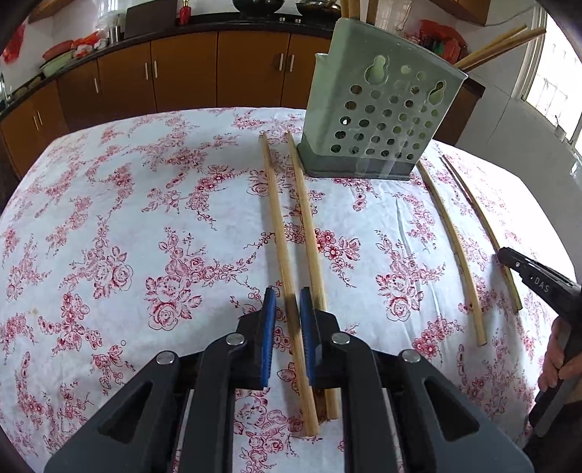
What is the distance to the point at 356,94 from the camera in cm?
13.9

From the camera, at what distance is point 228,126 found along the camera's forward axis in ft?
0.764

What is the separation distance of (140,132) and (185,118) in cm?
6.1

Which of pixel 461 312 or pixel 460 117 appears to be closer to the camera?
pixel 461 312

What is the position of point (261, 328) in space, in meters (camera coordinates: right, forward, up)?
(-0.011, 0.081, -0.035)

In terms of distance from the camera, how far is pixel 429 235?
17.8 cm

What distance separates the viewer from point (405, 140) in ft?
0.601

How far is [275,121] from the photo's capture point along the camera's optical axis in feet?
0.830

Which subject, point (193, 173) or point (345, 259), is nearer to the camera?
point (345, 259)

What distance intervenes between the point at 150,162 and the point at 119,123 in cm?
14.4

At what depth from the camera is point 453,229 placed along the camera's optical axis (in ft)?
0.608

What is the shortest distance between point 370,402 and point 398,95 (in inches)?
7.53

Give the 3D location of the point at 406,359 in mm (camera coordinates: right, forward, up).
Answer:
(38, 60, -40)

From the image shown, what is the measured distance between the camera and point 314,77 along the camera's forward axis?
15.7 centimetres

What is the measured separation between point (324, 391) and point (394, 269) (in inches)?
3.78

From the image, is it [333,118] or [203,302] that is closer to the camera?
[203,302]

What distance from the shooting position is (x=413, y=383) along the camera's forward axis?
5.0 centimetres
